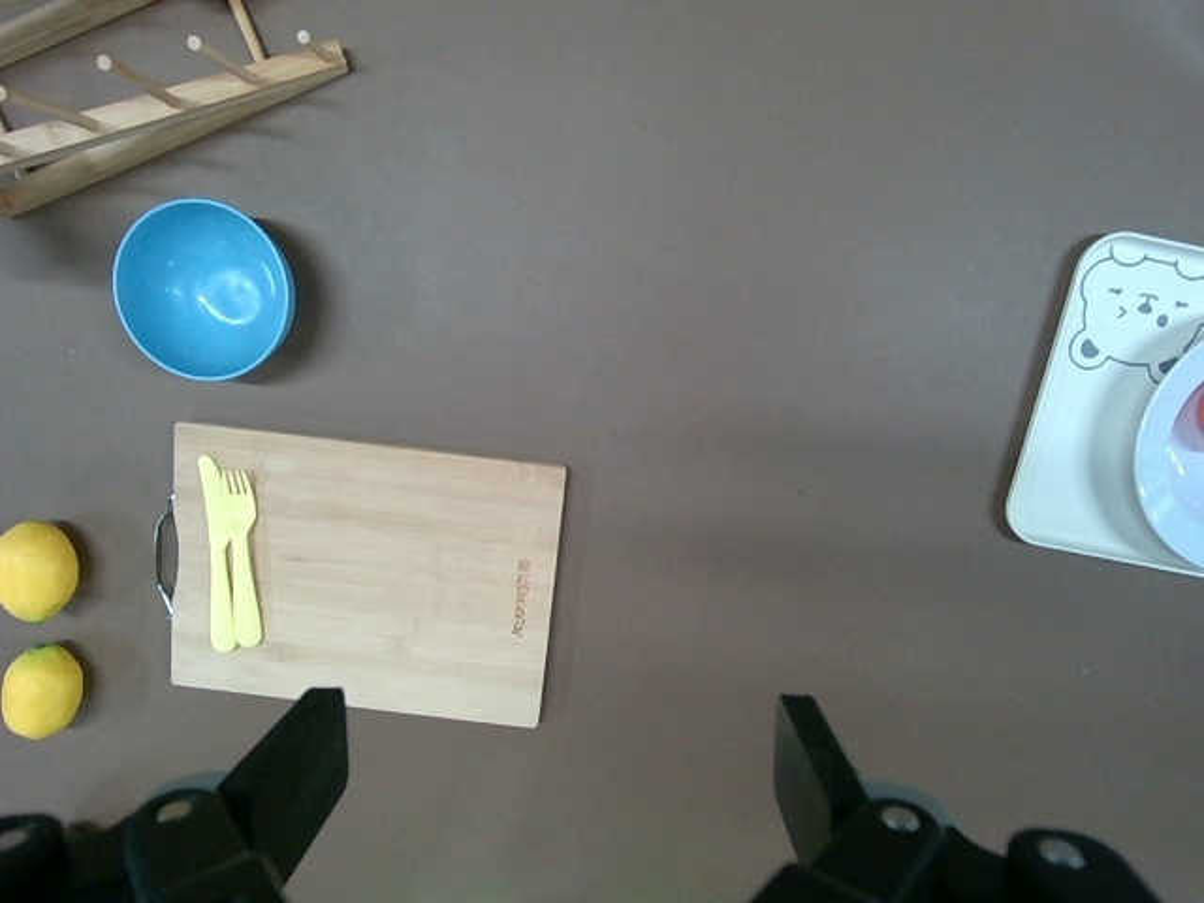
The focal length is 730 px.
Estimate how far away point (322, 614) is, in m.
0.634
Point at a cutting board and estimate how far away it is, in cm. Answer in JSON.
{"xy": [379, 574], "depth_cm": 62.7}
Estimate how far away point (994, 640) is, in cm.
64.9
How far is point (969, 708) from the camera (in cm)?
65.9
